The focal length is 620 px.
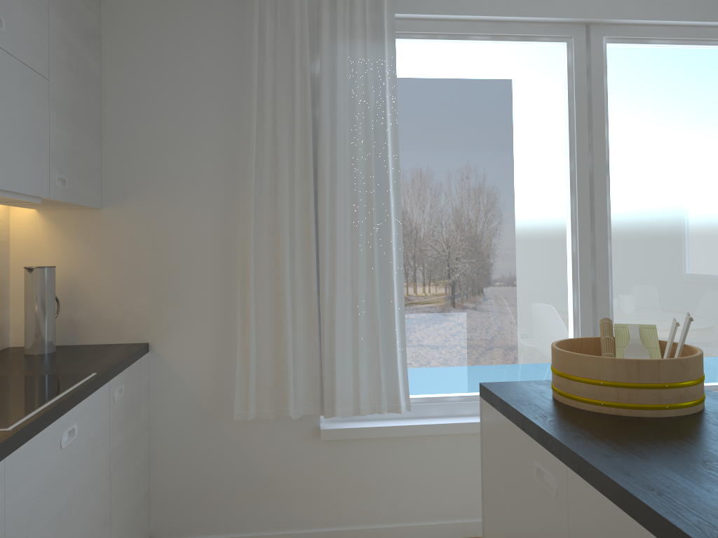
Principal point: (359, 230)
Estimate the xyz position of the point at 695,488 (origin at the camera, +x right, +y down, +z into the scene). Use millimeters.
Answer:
(572, 439, 1053)

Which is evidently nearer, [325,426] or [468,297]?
[325,426]

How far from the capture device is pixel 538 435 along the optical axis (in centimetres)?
143

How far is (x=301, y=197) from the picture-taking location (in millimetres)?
2796

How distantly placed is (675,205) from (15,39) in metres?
2.98

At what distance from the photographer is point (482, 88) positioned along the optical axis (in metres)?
3.06

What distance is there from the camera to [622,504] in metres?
1.06

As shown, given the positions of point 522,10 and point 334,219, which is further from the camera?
point 522,10

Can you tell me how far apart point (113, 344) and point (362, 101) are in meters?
1.55

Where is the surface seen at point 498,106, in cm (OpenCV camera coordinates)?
(69, -61, 307)

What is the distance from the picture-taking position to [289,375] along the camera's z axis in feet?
8.89

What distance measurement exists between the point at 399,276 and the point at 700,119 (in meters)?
1.78

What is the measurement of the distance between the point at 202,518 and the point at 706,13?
11.2 ft

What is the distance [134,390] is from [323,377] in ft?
2.57

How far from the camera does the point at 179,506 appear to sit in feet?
9.08

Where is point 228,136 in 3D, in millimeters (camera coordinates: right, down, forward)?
(-594, -425, 2833)

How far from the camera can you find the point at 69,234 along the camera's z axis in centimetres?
275

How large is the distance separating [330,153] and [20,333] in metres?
1.57

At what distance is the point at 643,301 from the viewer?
312 cm

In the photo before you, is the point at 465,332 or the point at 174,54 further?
the point at 465,332

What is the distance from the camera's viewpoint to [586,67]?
3.09 m
